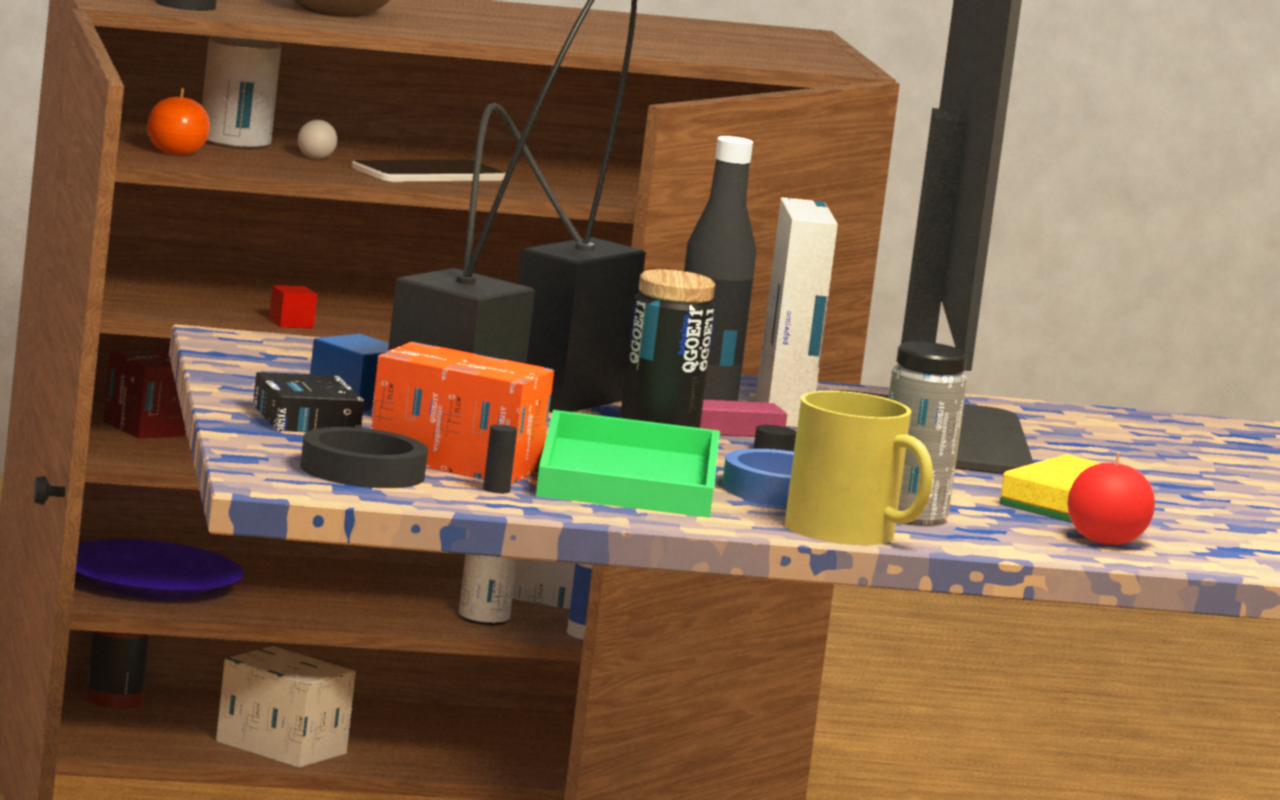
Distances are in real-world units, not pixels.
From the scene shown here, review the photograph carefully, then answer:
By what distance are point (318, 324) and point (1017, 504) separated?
4.079ft

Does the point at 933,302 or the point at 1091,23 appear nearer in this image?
the point at 933,302

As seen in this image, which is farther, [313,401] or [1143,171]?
[1143,171]

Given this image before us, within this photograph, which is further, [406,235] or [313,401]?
[406,235]

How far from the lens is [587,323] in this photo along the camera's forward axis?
15.060 feet

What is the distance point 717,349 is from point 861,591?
2012 mm

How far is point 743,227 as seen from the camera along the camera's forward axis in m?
4.651

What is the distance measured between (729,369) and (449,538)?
531mm

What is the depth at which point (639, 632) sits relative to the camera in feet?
17.558

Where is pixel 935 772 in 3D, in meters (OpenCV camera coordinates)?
(0.320, 0.404, 5.909)

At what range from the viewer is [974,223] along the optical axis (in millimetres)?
4407

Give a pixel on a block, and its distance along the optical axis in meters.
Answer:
(740, 417), 4.584 meters

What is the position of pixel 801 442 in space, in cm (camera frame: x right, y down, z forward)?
(12.7, 3.3, 427.3)

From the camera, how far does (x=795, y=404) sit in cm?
464.4

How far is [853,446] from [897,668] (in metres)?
2.086

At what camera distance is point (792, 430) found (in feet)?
14.910

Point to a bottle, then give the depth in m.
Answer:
(726, 264), 4.644 m

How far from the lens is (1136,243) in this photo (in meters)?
6.898

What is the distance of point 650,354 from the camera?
450.7 centimetres
